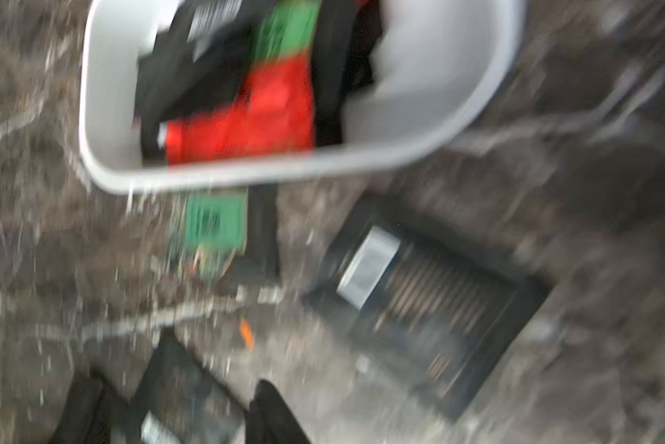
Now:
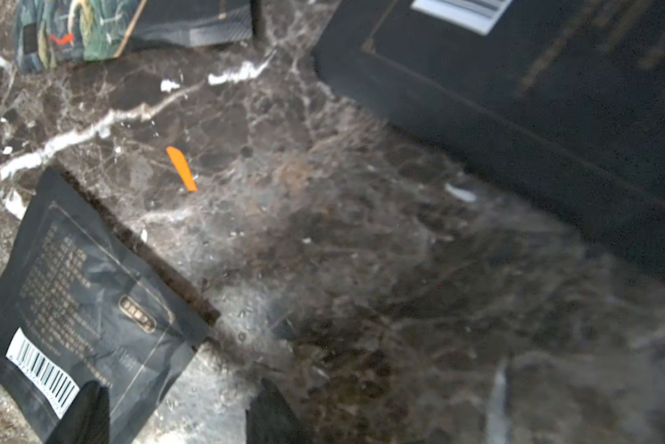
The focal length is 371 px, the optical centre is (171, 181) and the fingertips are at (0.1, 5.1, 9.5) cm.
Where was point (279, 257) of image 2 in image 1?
[292, 386]
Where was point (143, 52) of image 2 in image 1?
[229, 279]
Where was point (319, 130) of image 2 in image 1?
[306, 329]
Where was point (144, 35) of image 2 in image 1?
[229, 276]
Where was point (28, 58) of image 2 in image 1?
[171, 274]
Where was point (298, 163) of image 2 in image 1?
[298, 342]
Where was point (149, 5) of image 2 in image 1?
[232, 265]
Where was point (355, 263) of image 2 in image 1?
[324, 392]
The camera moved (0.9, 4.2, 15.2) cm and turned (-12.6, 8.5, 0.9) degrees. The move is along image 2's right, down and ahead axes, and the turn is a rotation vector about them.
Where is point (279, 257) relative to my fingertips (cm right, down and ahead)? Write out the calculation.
In image 1: (292, 386)
Lens distortion: small
Without the rotation = (292, 386) rotated by (12.6, -8.5, -0.9) degrees = (228, 283)
Disparity in x = 228 - 279 = -51 px
Pixels from centre = 228 - 171 = 57 px
Depth = (focal length × move right - pixels from centre × move ahead) / disparity = (371 × 0.9 - 57 × 15.2) / (-51) = (333.9 - 866.4) / (-51) = -532.5 / (-51) = 10.4 cm
Right of the camera = (x - centre x) × depth / focal length = (279 - 171) × 10.4 / 371 = 3.0 cm
Down from the camera = (y - centre y) × depth / focal length = (257 - 181) × 10.4 / 371 = 2.1 cm
From the fingertips = (right, down, depth) - fingertips = (3.0, 2.1, 10.4) - (0.1, 5.1, 9.5) = (2.9, -3.0, 0.9) cm
Between the fingers? no
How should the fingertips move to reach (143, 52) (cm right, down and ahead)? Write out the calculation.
In image 1: (229, 279)
Lens distortion: small, but non-square pixels can throw off triangulation
Estimated depth ≈ 11.8 cm
Right of the camera ≈ -0.9 cm
Down from the camera ≈ -3.8 cm
From the fingertips = (right, down, depth) - fingertips = (-0.9, -3.8, 11.8) - (0.1, 5.1, 9.5) = (-1.0, -8.9, 2.3) cm
Between the fingers? no
